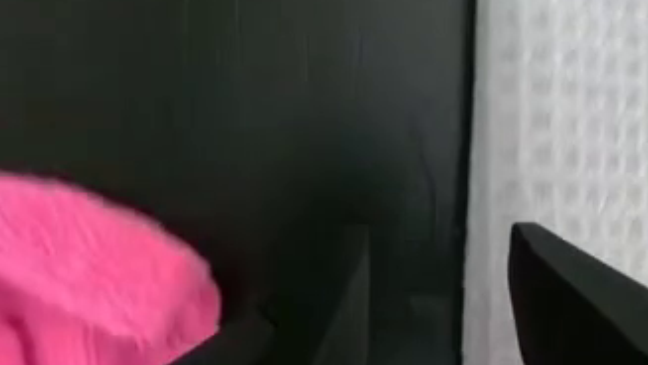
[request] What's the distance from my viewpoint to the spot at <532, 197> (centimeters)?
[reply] Somewhere near 14.5 centimeters.
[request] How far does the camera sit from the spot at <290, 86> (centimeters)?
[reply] About 15.0 centimeters.
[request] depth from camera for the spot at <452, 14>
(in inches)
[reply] It's roughly 5.8 inches from the lens.
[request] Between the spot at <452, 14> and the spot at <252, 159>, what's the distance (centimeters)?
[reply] Around 5.8 centimeters.
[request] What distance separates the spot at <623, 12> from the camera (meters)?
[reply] I'd estimate 0.143 meters.
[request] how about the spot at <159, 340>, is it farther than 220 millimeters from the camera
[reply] nope
